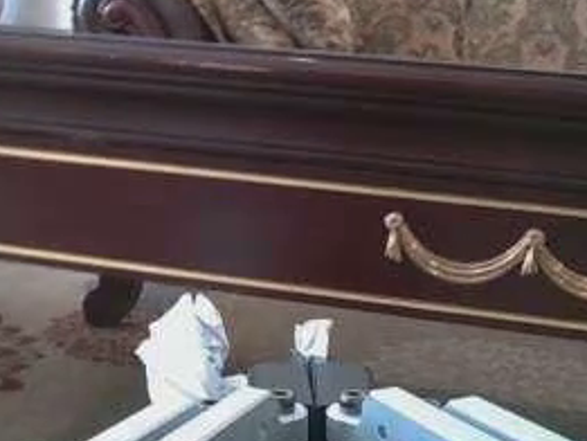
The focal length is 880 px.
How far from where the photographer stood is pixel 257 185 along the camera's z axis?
74.8 centimetres

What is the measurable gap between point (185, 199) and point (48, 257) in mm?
144

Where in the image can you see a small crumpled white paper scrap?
[187,349]

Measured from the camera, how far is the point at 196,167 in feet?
2.476

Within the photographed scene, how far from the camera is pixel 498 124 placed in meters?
0.687

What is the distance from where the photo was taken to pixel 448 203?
0.719 m

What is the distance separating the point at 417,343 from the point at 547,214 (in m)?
0.955

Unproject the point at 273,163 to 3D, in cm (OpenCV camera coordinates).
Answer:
(-1.8, -4.9, 74.1)

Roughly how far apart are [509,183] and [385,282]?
0.130 metres

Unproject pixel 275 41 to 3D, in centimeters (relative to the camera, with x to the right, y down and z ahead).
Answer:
(-4.2, -40.6, 198.1)

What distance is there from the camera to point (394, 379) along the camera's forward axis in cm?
143.7

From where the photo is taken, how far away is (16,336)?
1478 millimetres

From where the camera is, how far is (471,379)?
1.472 metres

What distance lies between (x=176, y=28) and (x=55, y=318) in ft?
2.357

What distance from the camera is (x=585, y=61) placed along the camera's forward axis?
2301mm
